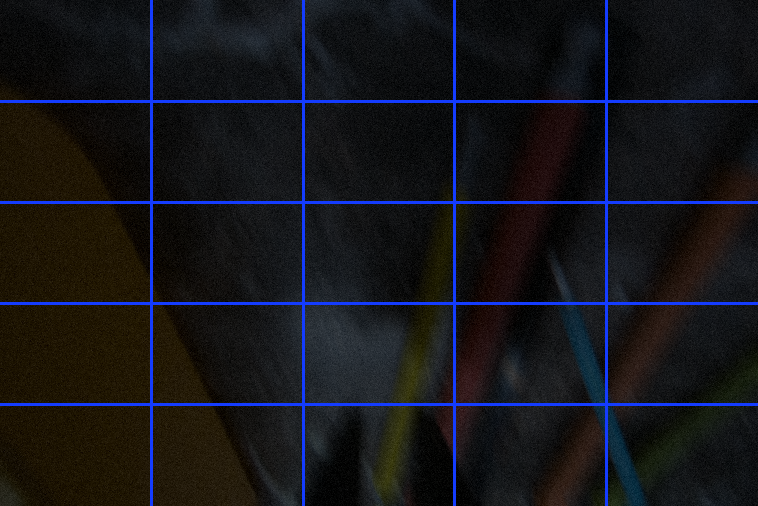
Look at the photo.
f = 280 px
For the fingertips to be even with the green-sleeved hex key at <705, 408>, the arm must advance 22 millimetres.
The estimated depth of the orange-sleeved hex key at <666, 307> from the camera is 105 millimetres.
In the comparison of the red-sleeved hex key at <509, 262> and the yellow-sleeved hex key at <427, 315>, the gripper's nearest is the yellow-sleeved hex key.
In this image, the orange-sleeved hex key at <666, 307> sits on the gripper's right.
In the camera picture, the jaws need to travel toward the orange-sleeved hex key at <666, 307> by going up.
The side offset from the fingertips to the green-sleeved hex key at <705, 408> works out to 140 millimetres right.
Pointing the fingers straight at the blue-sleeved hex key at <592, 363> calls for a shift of 77 millimetres right and 7 millimetres up.
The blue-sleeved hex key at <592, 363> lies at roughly 106 millimetres from the camera.
